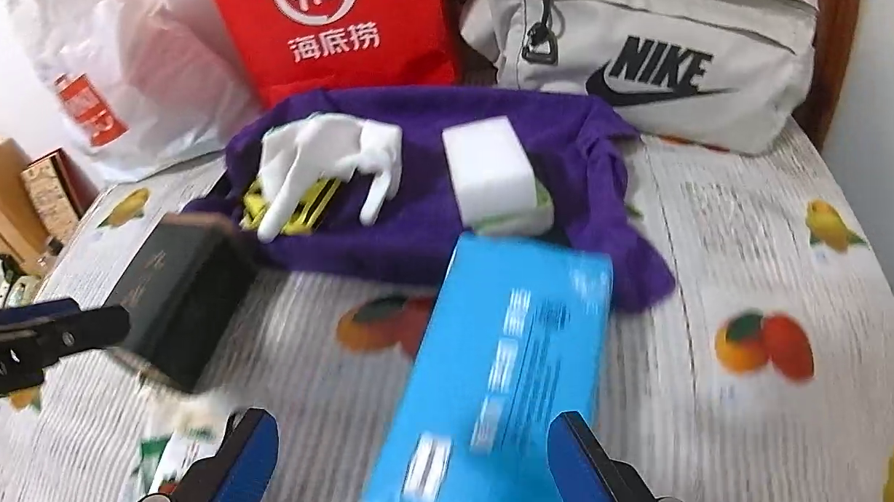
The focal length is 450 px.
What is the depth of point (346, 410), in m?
0.264
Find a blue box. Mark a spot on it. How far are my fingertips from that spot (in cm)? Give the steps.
Where the fingertips would meet: pixel (417, 423), depth ~ 12.9 cm
Blue box: pixel (494, 387), depth ~ 19.1 cm
Forward = object depth - fingertip depth = 19.1 - 12.9 = 6.2 cm
Right of the fingertips ~ 3.4 cm
Down from the fingertips ~ 0.2 cm
Straight-line distance = sqrt(forward**2 + right**2 + down**2) = sqrt(6.2**2 + 3.4**2 + 0.2**2) = 7.1 cm
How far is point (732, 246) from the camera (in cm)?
27.6
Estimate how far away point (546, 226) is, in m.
0.299
